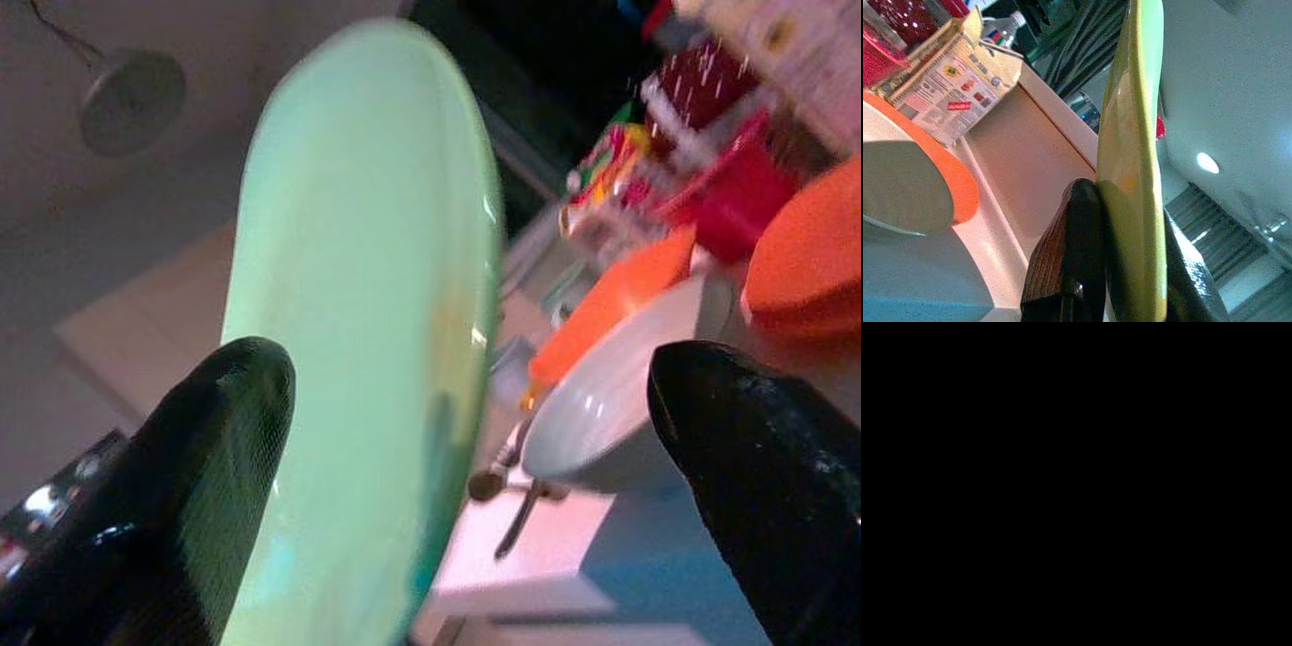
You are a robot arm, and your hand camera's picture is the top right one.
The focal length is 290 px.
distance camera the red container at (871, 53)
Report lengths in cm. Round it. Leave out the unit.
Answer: 35
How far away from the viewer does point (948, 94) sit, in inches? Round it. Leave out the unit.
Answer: 19
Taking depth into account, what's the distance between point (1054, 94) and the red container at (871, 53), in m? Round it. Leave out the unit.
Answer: 0.26
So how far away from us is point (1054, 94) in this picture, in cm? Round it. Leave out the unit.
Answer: 49
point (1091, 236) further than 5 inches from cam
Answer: no
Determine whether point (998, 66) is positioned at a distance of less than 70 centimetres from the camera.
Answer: yes
